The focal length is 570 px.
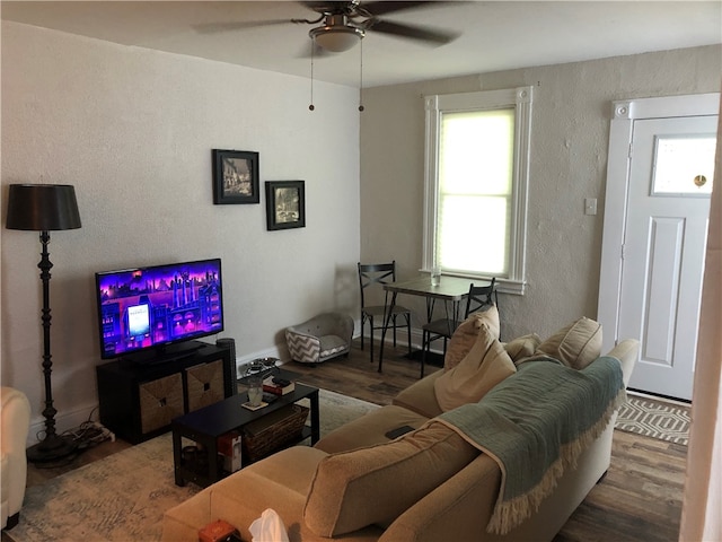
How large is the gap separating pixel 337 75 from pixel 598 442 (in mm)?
3483

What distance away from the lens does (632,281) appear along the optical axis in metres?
4.22

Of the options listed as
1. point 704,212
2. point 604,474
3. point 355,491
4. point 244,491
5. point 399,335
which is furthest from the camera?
point 399,335

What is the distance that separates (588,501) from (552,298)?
6.60 ft

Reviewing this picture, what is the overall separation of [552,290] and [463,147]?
4.79ft

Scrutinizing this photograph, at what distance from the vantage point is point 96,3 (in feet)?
9.12

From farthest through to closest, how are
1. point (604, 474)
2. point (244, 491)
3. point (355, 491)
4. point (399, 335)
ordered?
point (399, 335), point (604, 474), point (244, 491), point (355, 491)

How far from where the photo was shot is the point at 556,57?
4.08m

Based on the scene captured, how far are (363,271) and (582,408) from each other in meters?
3.21

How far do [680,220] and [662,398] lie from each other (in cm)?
132

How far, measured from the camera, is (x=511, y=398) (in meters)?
2.17

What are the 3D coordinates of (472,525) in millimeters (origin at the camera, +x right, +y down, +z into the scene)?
(329, 753, 1683)

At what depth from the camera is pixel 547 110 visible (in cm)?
445

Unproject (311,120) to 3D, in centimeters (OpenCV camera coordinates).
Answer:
(-44, -134, 507)

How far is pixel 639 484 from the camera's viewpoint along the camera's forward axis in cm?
306

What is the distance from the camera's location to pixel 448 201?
16.9 feet

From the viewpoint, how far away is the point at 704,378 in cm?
93

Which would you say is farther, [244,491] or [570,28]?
[570,28]

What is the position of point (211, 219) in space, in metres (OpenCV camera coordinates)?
(-1.14, -0.39, 4.33)

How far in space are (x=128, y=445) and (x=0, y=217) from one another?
60.1 inches

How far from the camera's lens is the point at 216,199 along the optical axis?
14.2 feet

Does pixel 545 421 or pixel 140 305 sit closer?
pixel 545 421

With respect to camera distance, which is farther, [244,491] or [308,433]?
[308,433]
